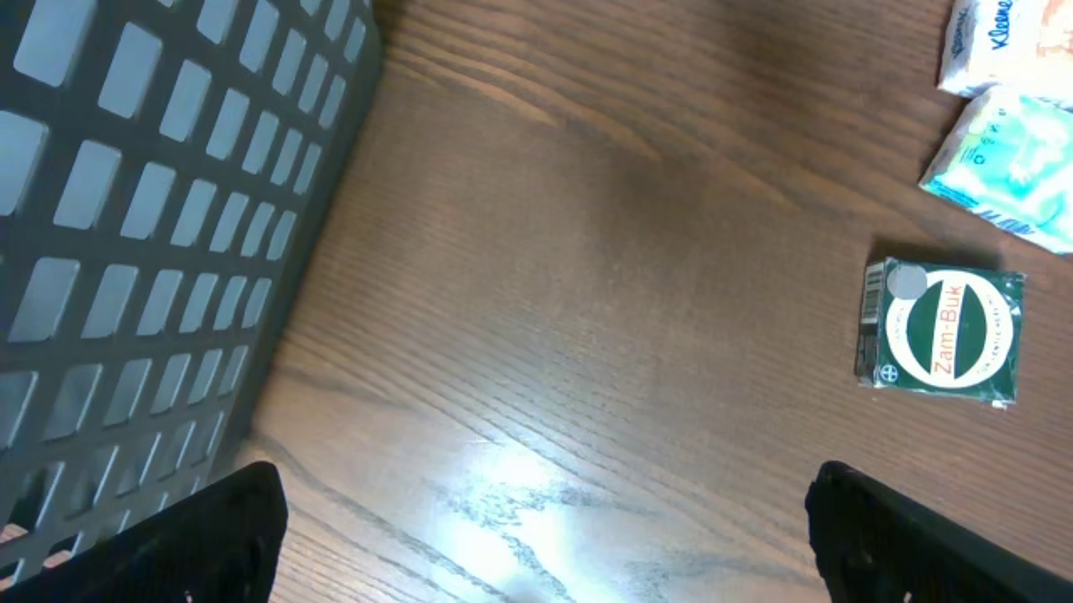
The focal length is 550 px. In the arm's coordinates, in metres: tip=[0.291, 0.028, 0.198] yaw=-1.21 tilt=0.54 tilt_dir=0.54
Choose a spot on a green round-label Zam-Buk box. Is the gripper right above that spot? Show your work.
Green round-label Zam-Buk box: at (941, 310)
Going straight down, the gripper lands at: (577, 393)
Offset right in the image ≈ 0.174 m
Offset up in the image ≈ 0.044 m
Image right, in the arm's axes = (cos(yaw), sin(yaw)) = (cos(-1.21), sin(-1.21)) = (0.353, -0.936)
Image up, in the arm's axes = (-sin(yaw), cos(yaw)) = (0.936, 0.353)
Move = offset right × image right + offset up × image up = 0.174 × (0.353, -0.936) + 0.044 × (0.936, 0.353) = (0.103, -0.147) m
New position = tip + move = (0.291, 0.028) + (0.103, -0.147) = (0.394, -0.119) m
Distance to move = √(0.103² + (-0.147)²) = 0.179 m
Lined up (within 0.02 m)? 0.179 ≥ 0.02, so no
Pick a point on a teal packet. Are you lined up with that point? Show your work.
Teal packet: at (1000, 170)
Going straight down, the gripper lands at: (577, 393)
Offset right in the image ≈ 0.199 m
Offset up in the image ≈ 0.111 m
Image right, in the arm's axes = (cos(yaw), sin(yaw)) = (cos(-1.21), sin(-1.21)) = (0.353, -0.936)
Image up, in the arm's axes = (-sin(yaw), cos(yaw)) = (0.936, 0.353)
Move = offset right × image right + offset up × image up = 0.199 × (0.353, -0.936) + 0.111 × (0.936, 0.353) = (0.174, -0.147) m
New position = tip + move = (0.291, 0.028) + (0.174, -0.147) = (0.465, -0.119) m
Distance to move = √(0.174² + (-0.147)²) = 0.228 m
Lined up (within 0.02 m)? 0.228 ≥ 0.02, so no
